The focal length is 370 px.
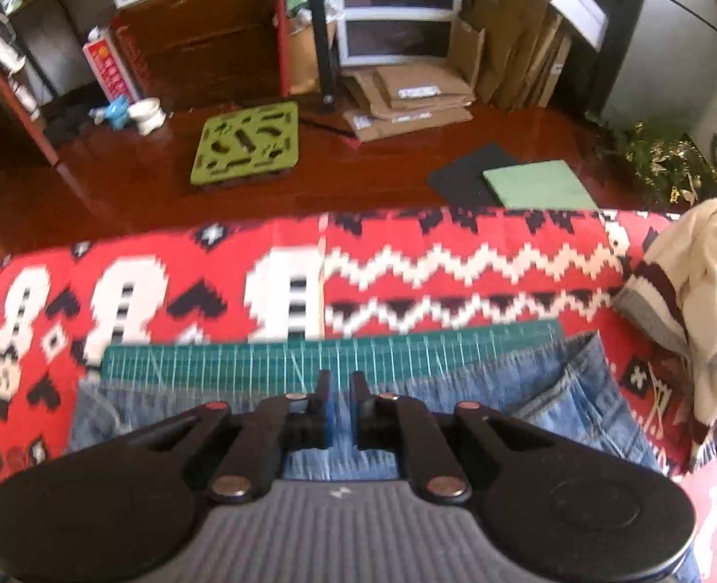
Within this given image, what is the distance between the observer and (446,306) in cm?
22.2

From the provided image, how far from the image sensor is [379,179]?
0.928 meters

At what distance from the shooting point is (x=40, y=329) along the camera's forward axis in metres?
0.216

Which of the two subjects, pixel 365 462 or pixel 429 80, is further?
pixel 429 80

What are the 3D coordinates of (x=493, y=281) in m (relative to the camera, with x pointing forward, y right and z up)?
(0.229, 0.089, 0.007)

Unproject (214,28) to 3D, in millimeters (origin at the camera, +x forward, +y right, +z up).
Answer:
(878, -444, 839)

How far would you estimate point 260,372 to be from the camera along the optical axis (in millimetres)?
202

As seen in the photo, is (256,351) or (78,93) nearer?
(256,351)

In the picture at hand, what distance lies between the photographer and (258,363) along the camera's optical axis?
204 millimetres

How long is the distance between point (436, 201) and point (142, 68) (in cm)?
114.8

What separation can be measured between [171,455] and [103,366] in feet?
0.649

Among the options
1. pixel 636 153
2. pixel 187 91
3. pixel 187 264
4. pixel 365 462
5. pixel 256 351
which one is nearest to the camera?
pixel 365 462

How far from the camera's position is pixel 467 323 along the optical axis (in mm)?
216

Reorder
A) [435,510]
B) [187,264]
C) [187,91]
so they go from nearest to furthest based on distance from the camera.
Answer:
[435,510], [187,264], [187,91]

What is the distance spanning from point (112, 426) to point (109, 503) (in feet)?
0.563

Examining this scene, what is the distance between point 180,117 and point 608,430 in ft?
4.766

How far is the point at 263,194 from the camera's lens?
91.3 centimetres

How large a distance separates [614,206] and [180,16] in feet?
4.791

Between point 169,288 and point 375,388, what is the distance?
15.5 centimetres

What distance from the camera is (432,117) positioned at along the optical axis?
1041 millimetres

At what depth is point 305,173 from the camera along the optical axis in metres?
0.941

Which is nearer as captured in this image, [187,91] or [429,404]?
[429,404]

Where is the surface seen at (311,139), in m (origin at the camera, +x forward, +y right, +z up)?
(1.006, -0.134, 0.445)
